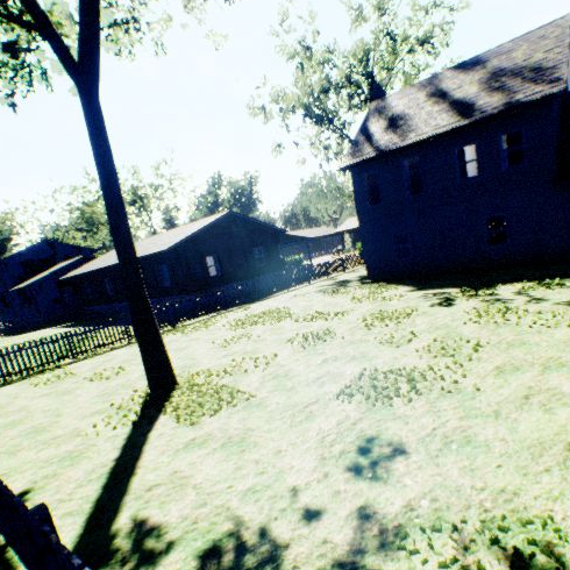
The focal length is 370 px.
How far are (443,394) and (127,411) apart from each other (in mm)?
6892

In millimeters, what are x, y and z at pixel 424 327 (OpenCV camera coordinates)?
(3945, 1224, 10230)

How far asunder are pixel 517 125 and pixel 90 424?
64.8 ft

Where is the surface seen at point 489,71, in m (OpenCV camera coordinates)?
(10.63, -10.97, 19.71)

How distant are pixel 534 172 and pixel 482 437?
16.3m

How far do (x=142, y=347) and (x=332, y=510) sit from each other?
6764 millimetres

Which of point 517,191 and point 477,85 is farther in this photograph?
point 477,85

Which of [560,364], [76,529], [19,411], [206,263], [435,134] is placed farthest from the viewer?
[206,263]

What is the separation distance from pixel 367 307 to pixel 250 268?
60.9 feet

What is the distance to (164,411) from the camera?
7.94 m

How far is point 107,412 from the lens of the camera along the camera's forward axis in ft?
28.9

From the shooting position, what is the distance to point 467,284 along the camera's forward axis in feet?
50.1

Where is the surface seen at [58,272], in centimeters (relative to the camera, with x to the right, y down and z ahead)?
(-2489, -112, 4316)

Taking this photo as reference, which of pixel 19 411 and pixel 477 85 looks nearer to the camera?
pixel 19 411

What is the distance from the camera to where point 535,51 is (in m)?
18.3

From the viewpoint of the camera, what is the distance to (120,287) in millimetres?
34719

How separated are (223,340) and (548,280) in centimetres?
1196

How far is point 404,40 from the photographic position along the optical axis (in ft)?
101

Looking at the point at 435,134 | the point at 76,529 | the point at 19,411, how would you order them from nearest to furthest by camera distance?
the point at 76,529 → the point at 19,411 → the point at 435,134

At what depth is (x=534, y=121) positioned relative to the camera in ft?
53.3

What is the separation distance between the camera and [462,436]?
4.67 meters

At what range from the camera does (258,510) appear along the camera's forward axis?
4.15 metres

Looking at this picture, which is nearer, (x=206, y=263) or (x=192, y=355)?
(x=192, y=355)
